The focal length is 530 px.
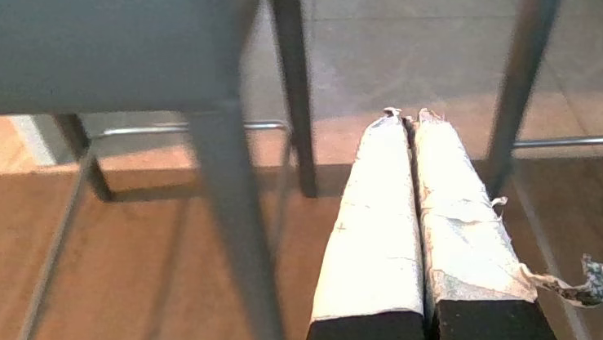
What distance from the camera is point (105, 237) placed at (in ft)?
3.245

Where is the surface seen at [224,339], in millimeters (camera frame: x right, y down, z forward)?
(-112, 256, 825)

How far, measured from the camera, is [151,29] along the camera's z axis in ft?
1.087

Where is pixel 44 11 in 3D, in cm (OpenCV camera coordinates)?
(-14.8, -9.2, 32.5)

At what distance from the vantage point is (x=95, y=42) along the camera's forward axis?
0.340 meters

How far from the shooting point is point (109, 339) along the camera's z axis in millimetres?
847

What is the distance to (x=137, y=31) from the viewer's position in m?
0.332

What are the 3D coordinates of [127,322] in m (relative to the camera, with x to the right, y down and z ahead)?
(-0.266, 0.236, 0.864)

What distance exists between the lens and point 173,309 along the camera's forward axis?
0.870 metres

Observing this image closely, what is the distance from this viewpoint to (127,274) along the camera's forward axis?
0.927 metres

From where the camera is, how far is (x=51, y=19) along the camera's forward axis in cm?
32.9

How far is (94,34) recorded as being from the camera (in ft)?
1.102
